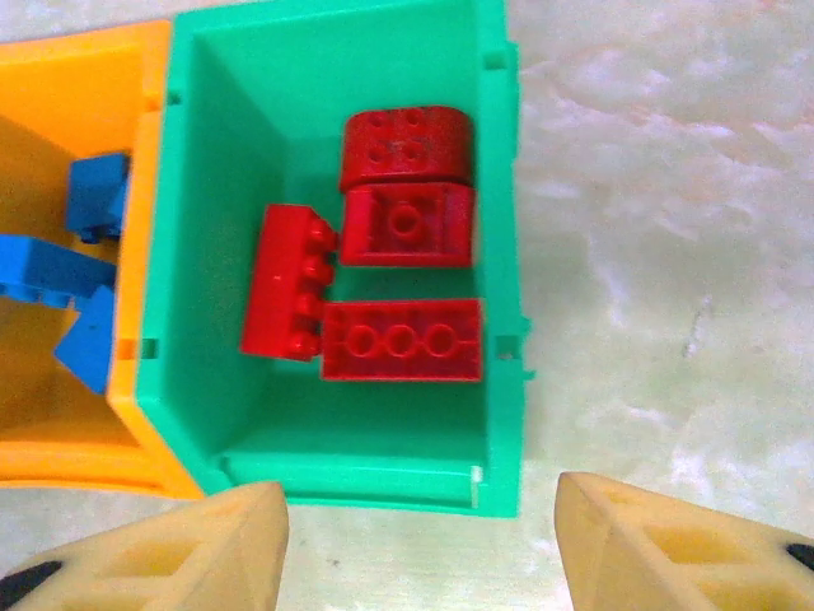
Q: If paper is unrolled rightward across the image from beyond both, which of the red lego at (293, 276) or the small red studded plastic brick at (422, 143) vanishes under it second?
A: the small red studded plastic brick
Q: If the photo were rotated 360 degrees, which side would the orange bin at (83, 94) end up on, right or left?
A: left
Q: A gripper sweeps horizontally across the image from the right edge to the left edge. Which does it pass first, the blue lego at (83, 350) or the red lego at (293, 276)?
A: the red lego
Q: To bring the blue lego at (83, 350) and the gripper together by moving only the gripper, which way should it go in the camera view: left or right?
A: left
